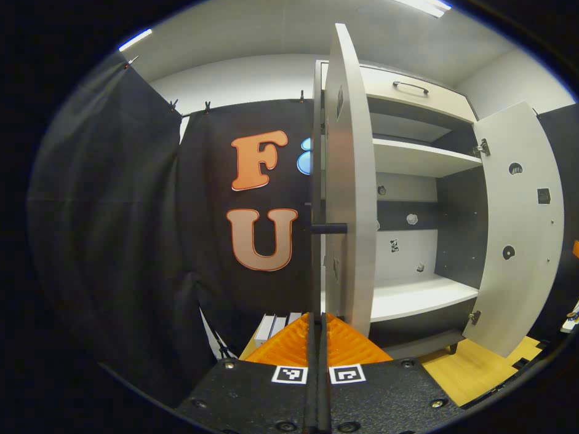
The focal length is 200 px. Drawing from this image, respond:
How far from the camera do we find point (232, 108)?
0.294 metres

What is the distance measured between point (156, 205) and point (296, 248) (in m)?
0.233

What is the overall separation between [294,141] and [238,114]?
121mm

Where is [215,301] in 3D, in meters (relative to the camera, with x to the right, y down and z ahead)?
(-0.135, 0.164, 0.298)

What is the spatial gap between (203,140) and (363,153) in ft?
0.985

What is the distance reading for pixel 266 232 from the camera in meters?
0.290

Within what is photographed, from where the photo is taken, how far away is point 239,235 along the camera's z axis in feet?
0.963

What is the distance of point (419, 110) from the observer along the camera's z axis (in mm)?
132

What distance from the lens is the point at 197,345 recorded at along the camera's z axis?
0.867 ft

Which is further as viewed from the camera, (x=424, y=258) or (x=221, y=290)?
(x=221, y=290)

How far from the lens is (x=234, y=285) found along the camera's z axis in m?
0.299

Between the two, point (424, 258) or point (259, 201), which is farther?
point (259, 201)

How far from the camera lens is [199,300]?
0.284 metres

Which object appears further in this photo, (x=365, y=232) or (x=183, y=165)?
(x=183, y=165)

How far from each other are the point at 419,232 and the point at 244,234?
24.9 centimetres

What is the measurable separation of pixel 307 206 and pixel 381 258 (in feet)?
0.433

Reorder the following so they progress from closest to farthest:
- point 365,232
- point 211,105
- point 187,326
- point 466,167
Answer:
point 365,232 → point 466,167 → point 187,326 → point 211,105

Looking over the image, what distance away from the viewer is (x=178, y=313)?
0.256m

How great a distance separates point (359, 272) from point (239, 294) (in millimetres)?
263

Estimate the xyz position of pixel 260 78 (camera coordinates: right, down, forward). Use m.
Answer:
(-0.068, -0.294, 0.281)

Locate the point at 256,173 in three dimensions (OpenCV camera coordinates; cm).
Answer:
(-5.1, -7.5, 29.1)

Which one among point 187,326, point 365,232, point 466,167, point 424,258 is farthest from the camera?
point 187,326

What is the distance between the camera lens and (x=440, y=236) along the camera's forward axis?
20.3cm
